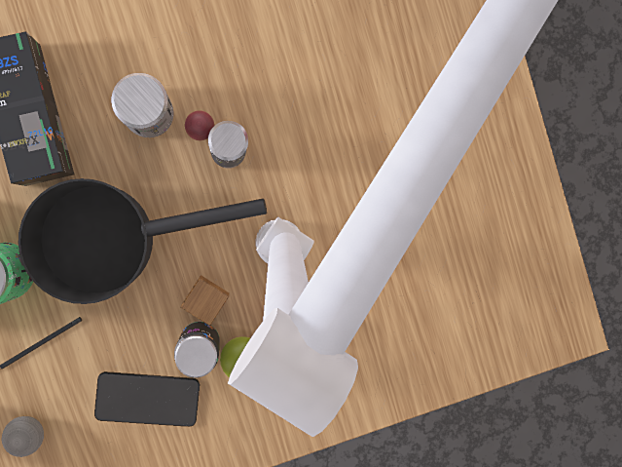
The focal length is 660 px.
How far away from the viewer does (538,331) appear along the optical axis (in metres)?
1.07

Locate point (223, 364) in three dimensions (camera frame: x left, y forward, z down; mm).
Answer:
(128, 965, 191)

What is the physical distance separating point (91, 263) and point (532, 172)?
70.2 cm

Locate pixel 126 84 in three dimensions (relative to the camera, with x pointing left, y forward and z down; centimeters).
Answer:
(24.7, 87.9, -19.9)

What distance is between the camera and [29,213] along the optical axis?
889 mm

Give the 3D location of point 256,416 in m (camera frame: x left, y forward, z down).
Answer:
(0.084, 1.020, 0.283)

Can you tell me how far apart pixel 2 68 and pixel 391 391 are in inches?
29.11

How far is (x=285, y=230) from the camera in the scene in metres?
0.87

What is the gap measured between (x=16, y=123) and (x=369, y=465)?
1.31 meters

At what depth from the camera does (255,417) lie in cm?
102.0

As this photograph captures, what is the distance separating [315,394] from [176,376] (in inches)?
26.46

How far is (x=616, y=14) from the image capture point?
6.104 feet

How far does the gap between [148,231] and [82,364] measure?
24.7 cm

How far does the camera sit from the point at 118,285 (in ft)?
3.23

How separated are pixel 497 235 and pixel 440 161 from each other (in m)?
0.69

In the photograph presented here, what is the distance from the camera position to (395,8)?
103.5 cm

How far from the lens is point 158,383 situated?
99.2 centimetres

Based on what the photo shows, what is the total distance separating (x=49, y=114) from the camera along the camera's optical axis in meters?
0.91
